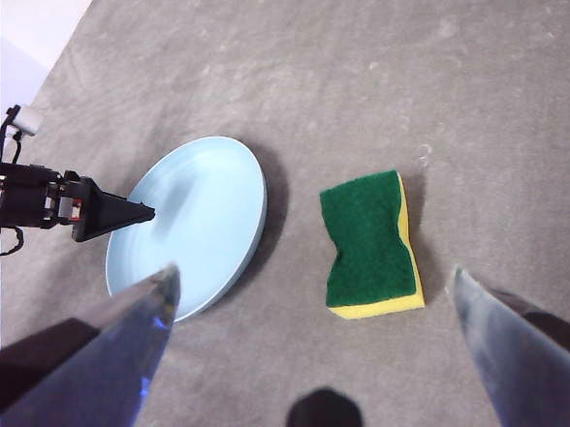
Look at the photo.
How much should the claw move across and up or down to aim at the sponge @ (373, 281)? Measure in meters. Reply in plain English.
To point right at the sponge, I need to shift 0.04 m to the right and 0.09 m down.
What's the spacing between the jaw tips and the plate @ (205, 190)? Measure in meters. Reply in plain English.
Distance from the claw tips to the plate is estimated at 0.37 m.
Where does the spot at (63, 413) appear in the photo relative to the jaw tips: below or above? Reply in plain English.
The spot at (63, 413) appears below the jaw tips in the photo.
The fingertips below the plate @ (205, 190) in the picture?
Yes.
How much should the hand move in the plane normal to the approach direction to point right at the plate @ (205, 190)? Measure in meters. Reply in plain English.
In gripper coordinates, pointing the fingers straight at the plate @ (205, 190) calls for a shift of 0.12 m to the left and 0.10 m down.
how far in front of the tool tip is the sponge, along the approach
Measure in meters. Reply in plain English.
Moving straight along its axis, the tool tip reaches the level of the sponge after 0.14 m.
